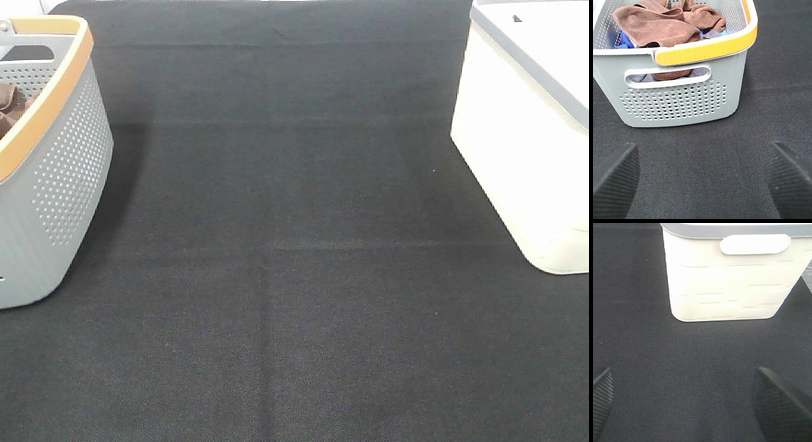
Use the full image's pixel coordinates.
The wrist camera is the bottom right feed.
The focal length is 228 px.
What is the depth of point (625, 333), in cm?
41.2
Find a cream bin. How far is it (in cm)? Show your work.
Pixel: (733, 273)
Edges: (667, 272), (802, 272)
Apparent span = 802 − 667 = 135 px
Real span ≈ 20.2 cm
Distance = focal length × real span ÷ apparent span = 228 × 20.2 ÷ 135 = 34.1 cm
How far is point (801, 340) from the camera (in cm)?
41.6
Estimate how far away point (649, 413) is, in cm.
32.5
